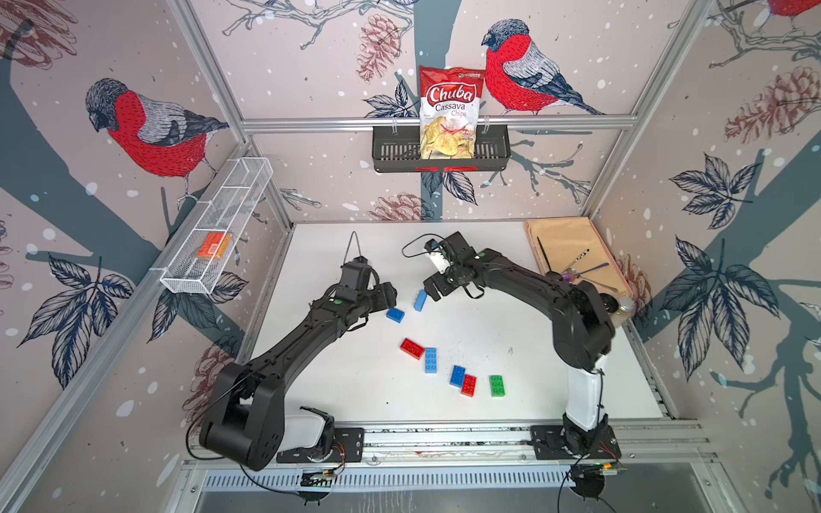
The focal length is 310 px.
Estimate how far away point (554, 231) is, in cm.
117.6
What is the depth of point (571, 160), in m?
1.108
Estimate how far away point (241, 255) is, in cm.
99.0
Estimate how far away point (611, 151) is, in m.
1.044
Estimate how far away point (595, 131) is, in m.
1.018
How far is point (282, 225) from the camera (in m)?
1.249
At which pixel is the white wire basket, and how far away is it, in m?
(187, 268), 0.702 m
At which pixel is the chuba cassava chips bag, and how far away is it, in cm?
(450, 97), 86.2 cm
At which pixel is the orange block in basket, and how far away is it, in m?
(213, 246), 0.727 m
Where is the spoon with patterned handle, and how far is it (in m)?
(582, 255), 1.106 m
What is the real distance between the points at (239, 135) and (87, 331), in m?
0.643
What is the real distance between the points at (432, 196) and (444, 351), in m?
0.591
